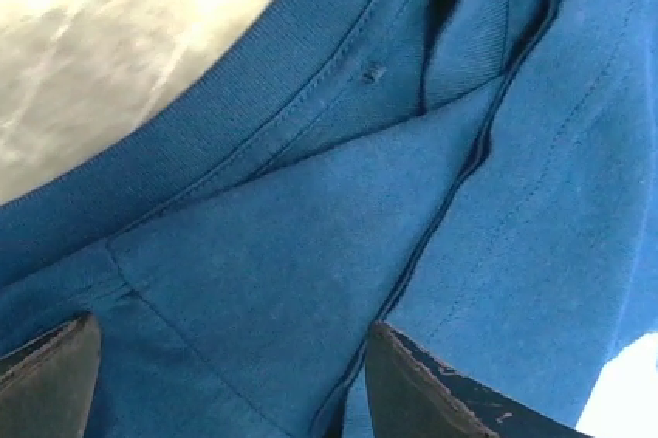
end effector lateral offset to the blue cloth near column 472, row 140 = 6.6 centimeters right.
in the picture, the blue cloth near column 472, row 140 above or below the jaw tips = Above.
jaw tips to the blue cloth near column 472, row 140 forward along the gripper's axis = 5.1 centimeters.
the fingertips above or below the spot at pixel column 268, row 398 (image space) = Above.
